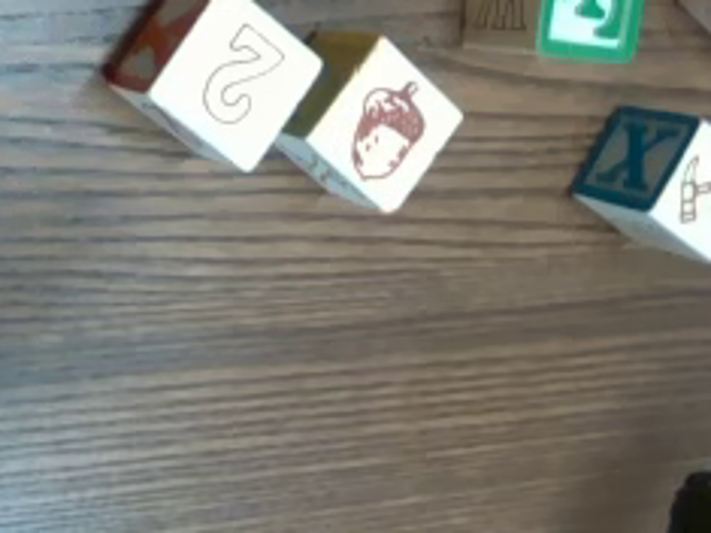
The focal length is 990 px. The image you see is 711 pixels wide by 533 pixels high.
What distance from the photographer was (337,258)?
0.27 meters

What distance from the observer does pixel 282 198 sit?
0.25 m

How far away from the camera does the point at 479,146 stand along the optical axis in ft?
0.92

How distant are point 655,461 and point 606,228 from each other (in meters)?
0.08

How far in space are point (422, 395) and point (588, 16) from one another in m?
0.11

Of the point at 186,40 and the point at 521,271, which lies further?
the point at 521,271

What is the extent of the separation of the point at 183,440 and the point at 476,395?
91 mm

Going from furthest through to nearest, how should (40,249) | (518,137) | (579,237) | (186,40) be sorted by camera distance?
(579,237), (518,137), (40,249), (186,40)

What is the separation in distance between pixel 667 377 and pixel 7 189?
0.721 ft

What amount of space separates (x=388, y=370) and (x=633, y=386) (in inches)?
3.58

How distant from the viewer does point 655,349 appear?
0.33 metres

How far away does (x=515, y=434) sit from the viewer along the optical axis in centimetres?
31.4

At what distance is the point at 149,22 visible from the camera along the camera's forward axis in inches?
8.37

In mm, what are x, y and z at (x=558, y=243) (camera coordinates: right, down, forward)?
(56, -7, 303)

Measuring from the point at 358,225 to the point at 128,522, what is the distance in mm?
97

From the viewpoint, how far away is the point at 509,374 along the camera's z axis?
30.6 cm

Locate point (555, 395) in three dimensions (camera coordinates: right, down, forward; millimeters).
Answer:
(57, 37, 318)

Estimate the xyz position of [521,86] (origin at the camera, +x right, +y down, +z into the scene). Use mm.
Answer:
(44, -50, 282)

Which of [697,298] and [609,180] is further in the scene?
[697,298]

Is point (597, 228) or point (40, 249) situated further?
point (597, 228)

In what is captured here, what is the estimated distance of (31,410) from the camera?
0.757 feet

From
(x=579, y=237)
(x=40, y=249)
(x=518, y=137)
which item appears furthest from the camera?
(x=579, y=237)

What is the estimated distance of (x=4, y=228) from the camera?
215mm
